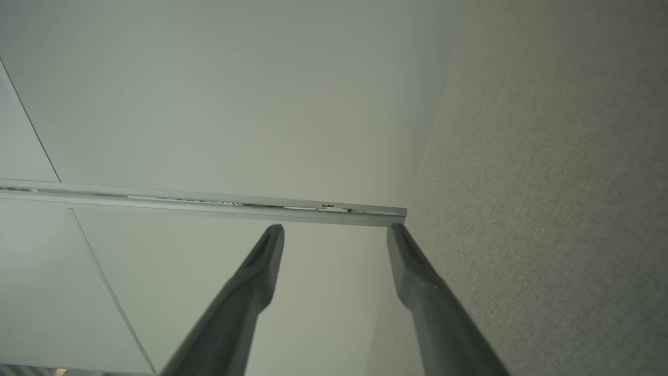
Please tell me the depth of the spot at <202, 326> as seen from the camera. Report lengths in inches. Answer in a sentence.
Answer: Seen from the camera, the spot at <202, 326> lies at a depth of 2.5 in.
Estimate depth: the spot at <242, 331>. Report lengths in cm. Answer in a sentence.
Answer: The spot at <242, 331> sits 6.7 cm from the camera.
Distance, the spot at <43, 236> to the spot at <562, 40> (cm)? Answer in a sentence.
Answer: The straight-line distance between the spot at <43, 236> and the spot at <562, 40> is 126.0 cm.
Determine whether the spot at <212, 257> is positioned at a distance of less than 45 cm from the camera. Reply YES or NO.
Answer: NO
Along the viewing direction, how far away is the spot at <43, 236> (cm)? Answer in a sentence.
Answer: The spot at <43, 236> sits 78.1 cm from the camera.
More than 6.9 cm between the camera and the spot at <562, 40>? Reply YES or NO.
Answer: YES
